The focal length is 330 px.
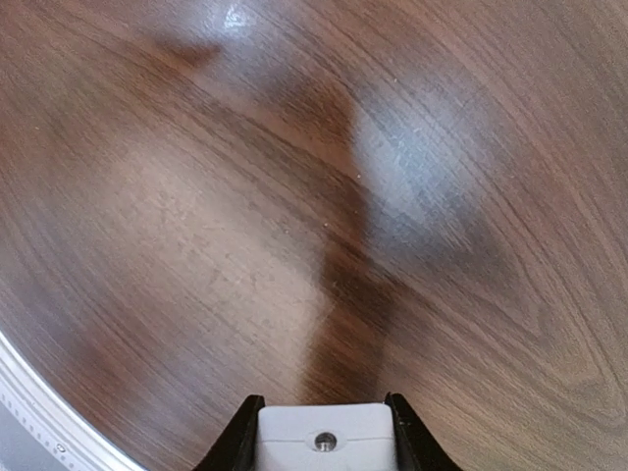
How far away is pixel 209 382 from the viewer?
0.15 meters

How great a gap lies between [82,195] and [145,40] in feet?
0.26

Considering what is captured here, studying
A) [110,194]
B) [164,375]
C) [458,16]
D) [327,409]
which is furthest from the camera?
[164,375]

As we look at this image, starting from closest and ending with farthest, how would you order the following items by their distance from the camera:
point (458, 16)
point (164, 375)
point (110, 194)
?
point (458, 16), point (110, 194), point (164, 375)

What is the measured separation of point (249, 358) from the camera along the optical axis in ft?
0.48

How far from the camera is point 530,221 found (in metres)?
0.12

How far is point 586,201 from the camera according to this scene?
4.38 inches

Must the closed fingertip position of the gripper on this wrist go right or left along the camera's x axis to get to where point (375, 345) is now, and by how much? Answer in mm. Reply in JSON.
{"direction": "right", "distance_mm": 23}

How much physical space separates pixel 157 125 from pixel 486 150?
0.13 m

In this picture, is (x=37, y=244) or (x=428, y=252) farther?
(x=37, y=244)

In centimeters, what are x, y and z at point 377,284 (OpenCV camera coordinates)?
(2.3, 2.0, 13.0)

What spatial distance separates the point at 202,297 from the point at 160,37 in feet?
0.38

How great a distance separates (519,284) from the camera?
0.12 m

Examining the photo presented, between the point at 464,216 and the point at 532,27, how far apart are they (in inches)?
3.32

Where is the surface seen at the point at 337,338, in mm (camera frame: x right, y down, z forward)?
(8, 45, 139)

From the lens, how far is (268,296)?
0.14 meters

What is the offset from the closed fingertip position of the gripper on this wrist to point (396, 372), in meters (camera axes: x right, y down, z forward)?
(0.034, 0.009, 0.049)

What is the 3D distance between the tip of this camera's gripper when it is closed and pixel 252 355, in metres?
0.06

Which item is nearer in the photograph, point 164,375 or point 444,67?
point 444,67

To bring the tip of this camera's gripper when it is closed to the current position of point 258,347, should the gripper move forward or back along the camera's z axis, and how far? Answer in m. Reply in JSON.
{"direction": "forward", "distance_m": 0.052}

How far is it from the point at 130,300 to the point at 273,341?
2.97 inches

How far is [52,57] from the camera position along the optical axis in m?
0.12

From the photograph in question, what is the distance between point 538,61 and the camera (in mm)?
100

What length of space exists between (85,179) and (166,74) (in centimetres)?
6.6

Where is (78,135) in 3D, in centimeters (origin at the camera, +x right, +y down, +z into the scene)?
(-11.7, -4.8, 12.8)

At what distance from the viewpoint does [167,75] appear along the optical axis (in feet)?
0.38
